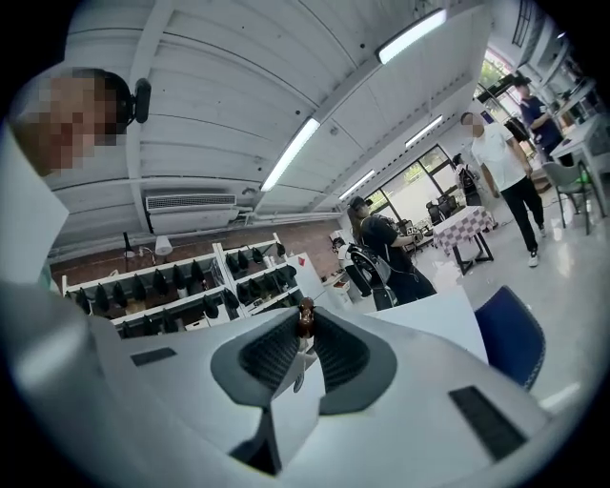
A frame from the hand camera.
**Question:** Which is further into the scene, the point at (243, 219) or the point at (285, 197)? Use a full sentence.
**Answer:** Of the point at (243, 219) and the point at (285, 197), the camera is farther from the point at (285, 197).

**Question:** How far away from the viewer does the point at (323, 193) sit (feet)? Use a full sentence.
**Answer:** The distance from the camera to the point at (323, 193) is 13.8 ft.

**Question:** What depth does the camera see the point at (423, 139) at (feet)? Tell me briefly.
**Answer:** The point at (423, 139) is at a depth of 11.1 ft.

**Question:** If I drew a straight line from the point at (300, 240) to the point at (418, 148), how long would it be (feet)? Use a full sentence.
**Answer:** A straight line from the point at (300, 240) to the point at (418, 148) would be 16.6 ft long.

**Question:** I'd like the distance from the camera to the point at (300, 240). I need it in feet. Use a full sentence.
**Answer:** From where the picture was taken, the point at (300, 240) is about 13.9 ft away.

